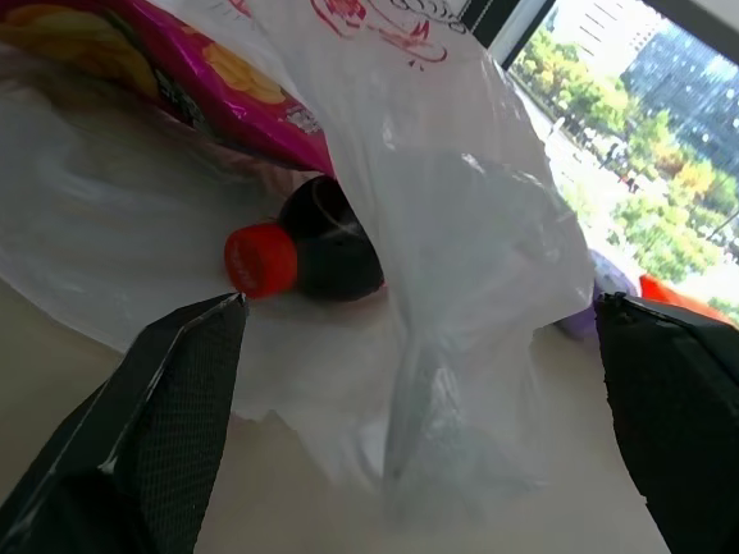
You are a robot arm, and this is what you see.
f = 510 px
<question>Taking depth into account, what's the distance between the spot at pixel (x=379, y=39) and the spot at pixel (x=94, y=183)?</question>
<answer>11.4 cm</answer>
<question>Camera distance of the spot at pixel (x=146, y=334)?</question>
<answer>7.6 cm</answer>
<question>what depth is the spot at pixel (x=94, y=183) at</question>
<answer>18.3 cm</answer>
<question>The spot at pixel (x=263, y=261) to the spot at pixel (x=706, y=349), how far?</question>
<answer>14.0 cm</answer>
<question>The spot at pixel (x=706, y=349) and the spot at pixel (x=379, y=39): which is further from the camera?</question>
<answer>The spot at pixel (x=379, y=39)</answer>
